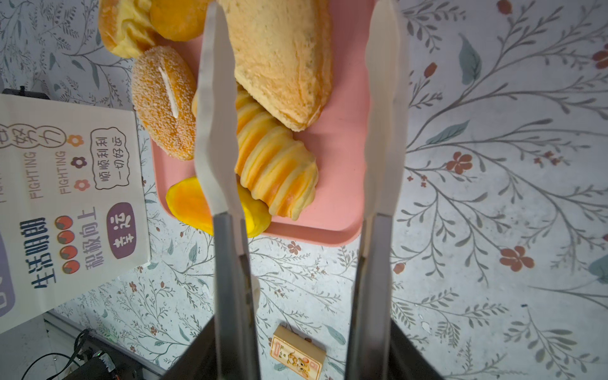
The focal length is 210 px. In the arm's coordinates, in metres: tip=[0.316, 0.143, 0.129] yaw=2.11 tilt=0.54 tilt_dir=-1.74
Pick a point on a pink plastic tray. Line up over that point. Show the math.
Pink plastic tray: pixel (328, 224)
Spot straight below the gripper: (348, 229)
Offset right in the image ≈ -0.021 m
Offset up in the image ≈ 0.001 m
Image right, in the arm's axes = (cos(yaw), sin(yaw)) = (cos(2.11), sin(2.11)) = (-0.513, 0.858)
Image up, in the arm's axes = (-sin(yaw), cos(yaw)) = (-0.858, -0.513)
Move = offset right × image right + offset up × image up = -0.021 × (-0.513, 0.858) + 0.001 × (-0.858, -0.513) = (0.010, -0.019) m
Goal = tip + move = (0.316, 0.143) + (0.010, -0.019) = (0.326, 0.124) m
Length of the move = √(0.010² + (-0.019)²) = 0.021 m
Lined up before the move (within 0.02 m)? 0.021 ≥ 0.02, so no
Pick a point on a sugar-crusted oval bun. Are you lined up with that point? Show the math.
Sugar-crusted oval bun: pixel (163, 86)
Spot straight below the gripper: (348, 229)
Offset right in the image ≈ -0.172 m
Offset up in the image ≈ 0.125 m
Image right, in the arm's axes = (cos(yaw), sin(yaw)) = (cos(2.11), sin(2.11)) = (-0.513, 0.858)
Image up, in the arm's axes = (-sin(yaw), cos(yaw)) = (-0.858, -0.513)
Move = offset right × image right + offset up × image up = -0.172 × (-0.513, 0.858) + 0.125 × (-0.858, -0.513) = (-0.019, -0.212) m
Goal = tip + move = (0.316, 0.143) + (-0.019, -0.212) = (0.297, -0.069) m
Length of the move = √((-0.019)² + (-0.212)²) = 0.213 m
Lined up (within 0.02 m)? 0.213 ≥ 0.02, so no
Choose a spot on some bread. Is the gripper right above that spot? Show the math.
Bread: pixel (279, 30)
Spot straight below the gripper: (348, 229)
Offset right in the image ≈ -0.043 m
Offset up in the image ≈ 0.144 m
Image right, in the arm's axes = (cos(yaw), sin(yaw)) = (cos(2.11), sin(2.11)) = (-0.513, 0.858)
Image up, in the arm's axes = (-sin(yaw), cos(yaw)) = (-0.858, -0.513)
Move = offset right × image right + offset up × image up = -0.043 × (-0.513, 0.858) + 0.144 × (-0.858, -0.513) = (-0.101, -0.111) m
Goal = tip + move = (0.316, 0.143) + (-0.101, -0.111) = (0.215, 0.032) m
Length of the move = √((-0.101)² + (-0.111)²) = 0.150 m
Lined up (within 0.02 m)? 0.150 ≥ 0.02, so no
